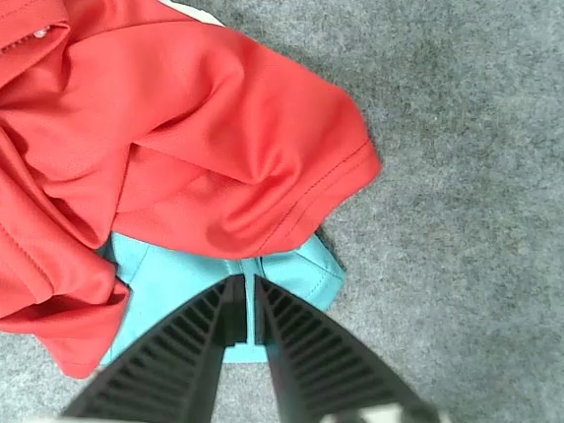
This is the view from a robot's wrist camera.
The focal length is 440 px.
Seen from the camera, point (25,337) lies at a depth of 10.8 inches.
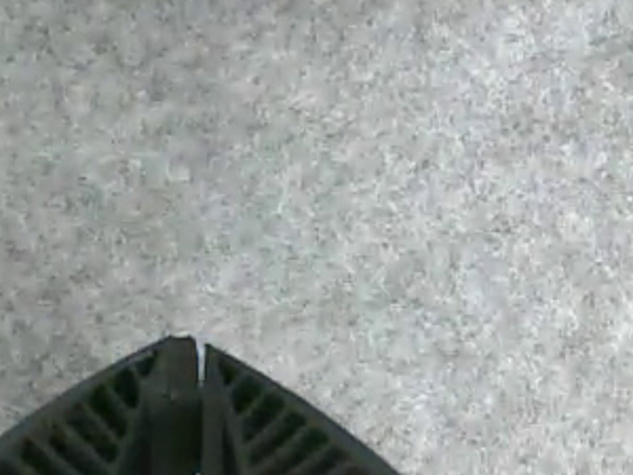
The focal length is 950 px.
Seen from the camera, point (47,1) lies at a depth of 8.7 inches.
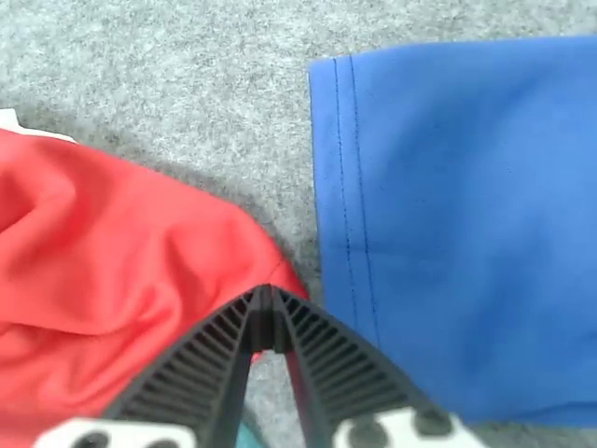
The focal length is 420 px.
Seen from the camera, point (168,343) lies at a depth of 5.9 inches.
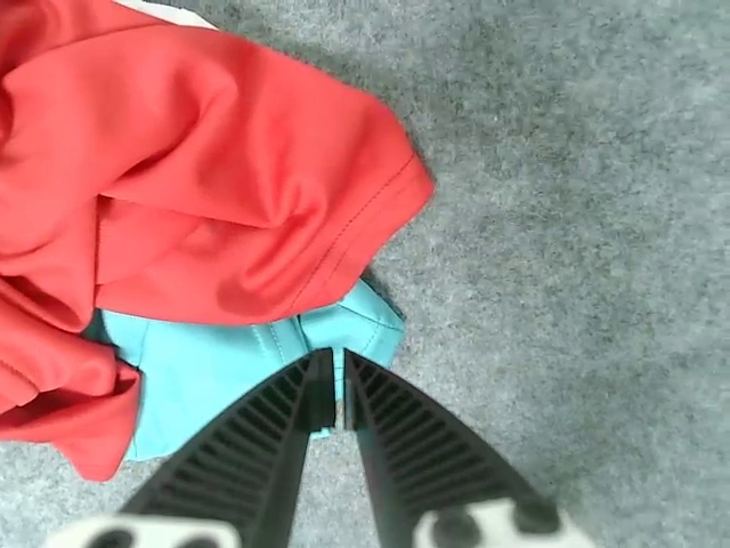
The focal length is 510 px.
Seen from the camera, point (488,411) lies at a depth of 9.8 inches.
